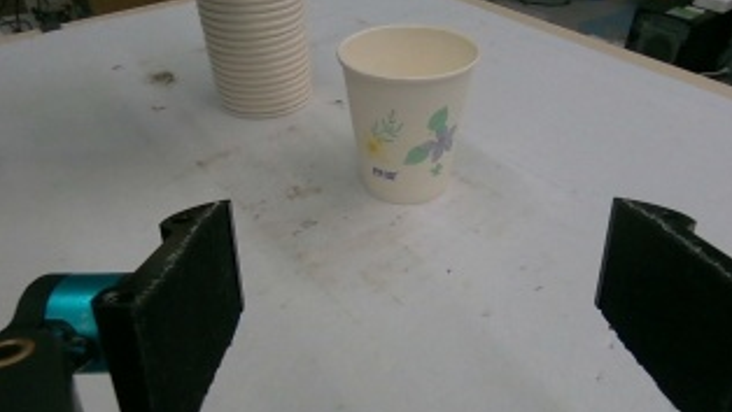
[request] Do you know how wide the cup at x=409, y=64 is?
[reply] Roughly 5.7 cm.
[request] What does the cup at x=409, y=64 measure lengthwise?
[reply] around 10.0 cm
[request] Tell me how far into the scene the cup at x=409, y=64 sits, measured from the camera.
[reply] Approximately 29.3 cm.
